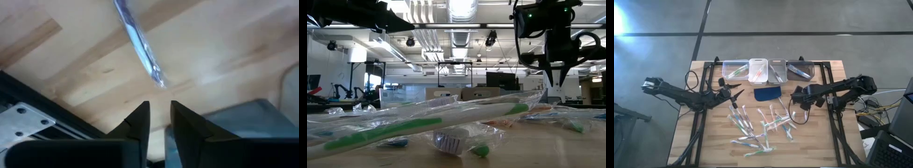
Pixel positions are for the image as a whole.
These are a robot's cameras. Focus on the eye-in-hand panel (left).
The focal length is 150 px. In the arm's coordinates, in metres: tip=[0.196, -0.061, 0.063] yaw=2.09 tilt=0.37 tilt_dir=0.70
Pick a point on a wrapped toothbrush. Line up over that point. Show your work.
Wrapped toothbrush: pixel (137, 42)
Going straight down, the gripper lands at: (153, 53)
Error right in the picture ≈ -0.016 m
Error up in the picture ≈ 0.017 m
Picture right, in the arm's axes = (cos(yaw), sin(yaw)) = (cos(2.09), sin(2.09)) = (-0.496, 0.868)
Picture up, in the arm's axes = (-sin(yaw), cos(yaw)) = (-0.868, -0.496)
Move = error right * picture right + error up * picture up = -0.016 * (-0.496, 0.868) + 0.017 * (-0.868, -0.496) = (-0.007, -0.022) m
Goal = tip + move = (0.196, -0.061) + (-0.007, -0.022) = (0.189, -0.083) m
Length of the move = sqrt((-0.007)^2 + (-0.022)^2) = 0.023 m
Lined up to begin with (within 0.02 m)? 0.023 >= 0.02, so no
